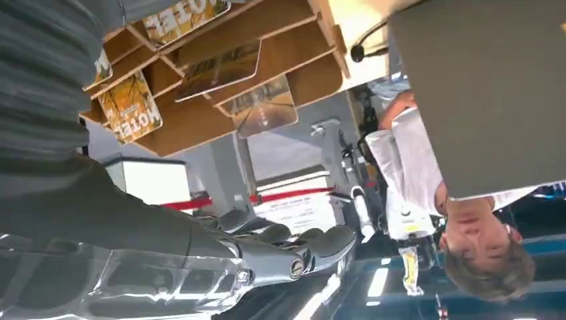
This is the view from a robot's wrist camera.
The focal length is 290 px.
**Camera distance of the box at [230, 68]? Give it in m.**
The box at [230, 68] sits about 0.172 meters away.

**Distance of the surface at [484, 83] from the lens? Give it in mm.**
289 millimeters or so.

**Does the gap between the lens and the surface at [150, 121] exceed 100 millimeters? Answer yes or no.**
Yes

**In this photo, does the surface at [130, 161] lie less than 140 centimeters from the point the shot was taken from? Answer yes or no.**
No

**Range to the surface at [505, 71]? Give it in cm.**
28.5 centimeters, roughly.

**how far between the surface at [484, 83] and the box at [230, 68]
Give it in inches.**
My estimate is 10.4 inches.

